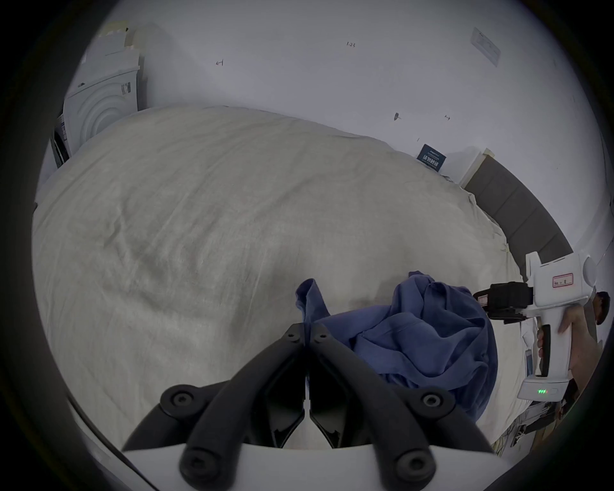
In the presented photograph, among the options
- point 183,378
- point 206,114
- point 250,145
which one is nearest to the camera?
point 183,378

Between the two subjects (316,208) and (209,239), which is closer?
(209,239)

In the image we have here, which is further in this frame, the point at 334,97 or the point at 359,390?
the point at 334,97

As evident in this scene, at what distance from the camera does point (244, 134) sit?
428mm

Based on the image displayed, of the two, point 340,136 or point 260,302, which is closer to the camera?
point 260,302

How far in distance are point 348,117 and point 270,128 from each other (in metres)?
0.496

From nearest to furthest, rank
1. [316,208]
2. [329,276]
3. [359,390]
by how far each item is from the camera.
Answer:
[359,390] < [329,276] < [316,208]

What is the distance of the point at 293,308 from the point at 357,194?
26.5 cm

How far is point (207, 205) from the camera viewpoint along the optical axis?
0.235 meters

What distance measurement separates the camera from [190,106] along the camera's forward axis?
0.621 meters

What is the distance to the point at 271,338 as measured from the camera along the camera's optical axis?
6.23 inches

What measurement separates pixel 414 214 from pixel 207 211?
419 mm

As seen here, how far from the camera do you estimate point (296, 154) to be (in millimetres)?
402

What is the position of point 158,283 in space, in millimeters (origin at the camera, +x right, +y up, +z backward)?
(-163, -41, -152)

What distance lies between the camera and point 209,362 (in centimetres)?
12.7

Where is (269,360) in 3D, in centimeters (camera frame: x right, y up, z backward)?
(-1.7, -5.0, -6.8)

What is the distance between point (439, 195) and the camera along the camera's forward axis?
52.3 centimetres

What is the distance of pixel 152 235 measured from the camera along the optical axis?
181 millimetres

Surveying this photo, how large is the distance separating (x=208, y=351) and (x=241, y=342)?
34 millimetres

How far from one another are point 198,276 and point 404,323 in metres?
0.218

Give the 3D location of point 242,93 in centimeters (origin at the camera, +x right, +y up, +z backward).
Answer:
(-34.3, 80.8, -69.0)

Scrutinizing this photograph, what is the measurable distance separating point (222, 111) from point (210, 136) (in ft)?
1.253

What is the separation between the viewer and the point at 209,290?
0.168 metres
